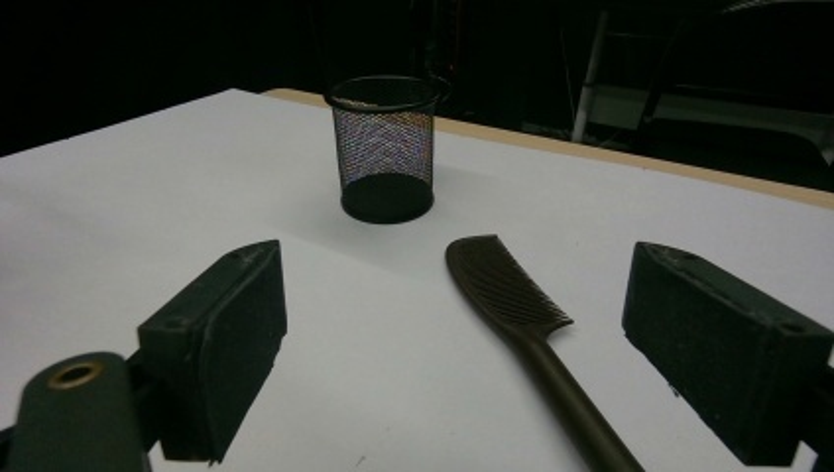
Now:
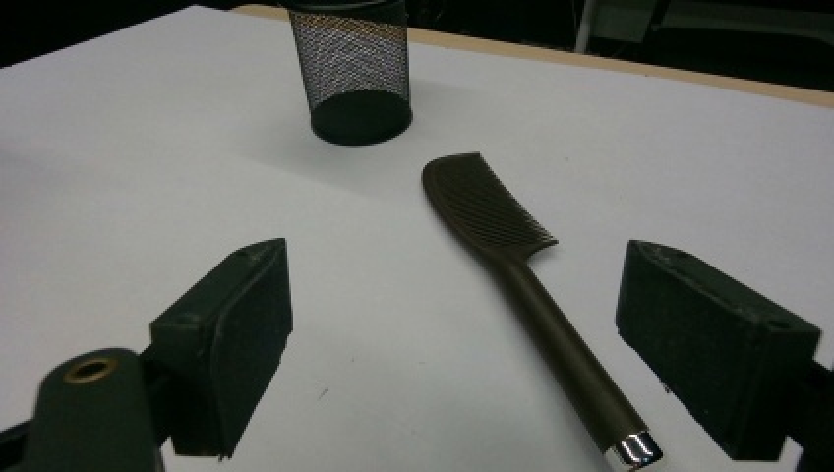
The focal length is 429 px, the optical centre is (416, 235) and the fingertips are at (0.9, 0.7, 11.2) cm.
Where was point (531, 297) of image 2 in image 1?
[553, 375]
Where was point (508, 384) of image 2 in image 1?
[533, 457]
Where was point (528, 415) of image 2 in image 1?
out of view
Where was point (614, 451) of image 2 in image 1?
out of view
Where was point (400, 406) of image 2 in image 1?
out of view
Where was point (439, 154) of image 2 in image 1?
[461, 235]
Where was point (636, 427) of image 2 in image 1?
out of view
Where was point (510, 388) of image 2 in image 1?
[535, 461]
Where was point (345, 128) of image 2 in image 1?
[373, 208]
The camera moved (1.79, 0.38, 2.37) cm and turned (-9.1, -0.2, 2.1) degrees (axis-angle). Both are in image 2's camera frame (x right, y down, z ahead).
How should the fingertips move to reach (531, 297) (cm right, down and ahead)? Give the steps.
In image 1: (553, 375)
Lens distortion: small
With the camera's turn undone = (553, 375) rotated by (9.1, 0.2, -2.1) degrees = (553, 298)
Disparity in x = 553 - 531 = 22 px
Pixels from centre = 553 - 416 = 137 px
Depth = (focal length × move right - pixels from centre × move ahead) / disparity = (429 × 1.79 - 137 × 2.37) / 22 = (767.91 - 324.69) / 22 = 443.22 / 22 = 20.1 cm
Right of the camera = (x - centre x) × depth / focal length = (531 - 416) × 20.1 / 429 = 5.4 cm
Down from the camera = (y - centre y) × depth / focal length = (297 - 235) × 20.1 / 429 = 2.9 cm
Offset = (right, down, depth) - fingertips = (5.4, 2.9, 20.1) - (0.9, 0.7, 11.2) = (4.5, 2.2, 8.9) cm
Between the fingers? no
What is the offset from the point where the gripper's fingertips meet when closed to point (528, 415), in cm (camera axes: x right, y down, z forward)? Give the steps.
In image 1: out of view, so can't triangulate
Estimated depth ≈ 17.4 cm
Right of the camera = (x - centre x) × depth / focal length = (528 - 416) × 17.4 / 429 = 4.5 cm
Down from the camera = (y - centre y) × depth / focal length = (415 - 235) × 17.4 / 429 = 7.3 cm
Offset = (right, down, depth) - fingertips = (4.5, 7.3, 17.4) - (0.9, 0.7, 11.2) = (3.6, 6.6, 6.2) cm
Between the fingers? no
